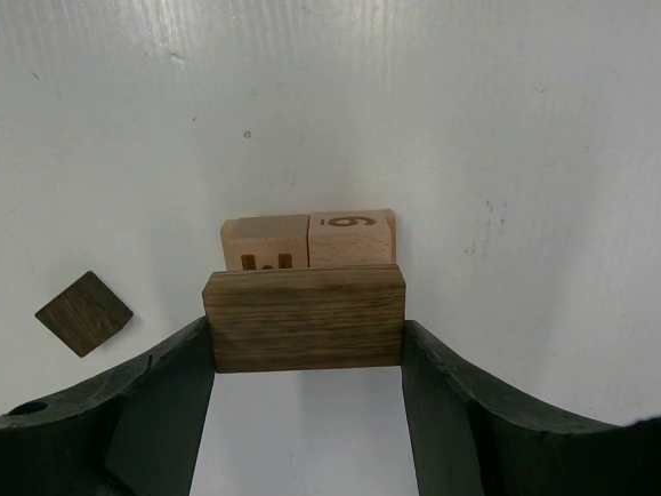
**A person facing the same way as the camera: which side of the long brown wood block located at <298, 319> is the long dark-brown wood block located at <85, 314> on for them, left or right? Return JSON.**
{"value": "left"}

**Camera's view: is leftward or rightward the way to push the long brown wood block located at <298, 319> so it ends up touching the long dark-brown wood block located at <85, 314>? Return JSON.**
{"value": "leftward"}

